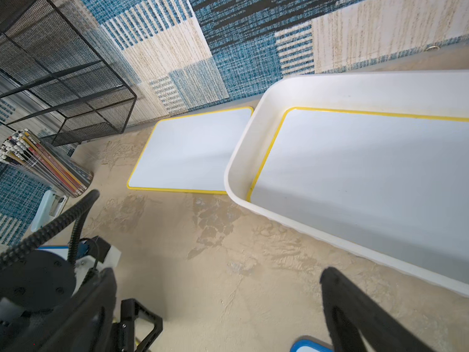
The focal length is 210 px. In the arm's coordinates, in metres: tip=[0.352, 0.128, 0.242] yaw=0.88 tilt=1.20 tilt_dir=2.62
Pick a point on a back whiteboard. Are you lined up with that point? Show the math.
Back whiteboard: at (188, 152)
Where the gripper would land if lowered straight down: (295, 328)
Offset right in the picture ≈ -0.174 m
Offset up in the picture ≈ 0.317 m
Picture right, in the arm's axes = (cos(yaw), sin(yaw)) = (cos(0.88), sin(0.88)) = (0.637, 0.771)
Picture up, in the arm's axes = (-sin(yaw), cos(yaw)) = (-0.771, 0.637)
Move = offset right × picture right + offset up × picture up = -0.174 × (0.637, 0.771) + 0.317 × (-0.771, 0.637) = (-0.355, 0.068) m
Target = tip + move = (0.352, 0.128) + (-0.355, 0.068) = (-0.003, 0.196) m
Length of the move = √((-0.355)² + 0.068²) = 0.361 m
Lined up (within 0.02 m)? 0.361 ≥ 0.02, so no
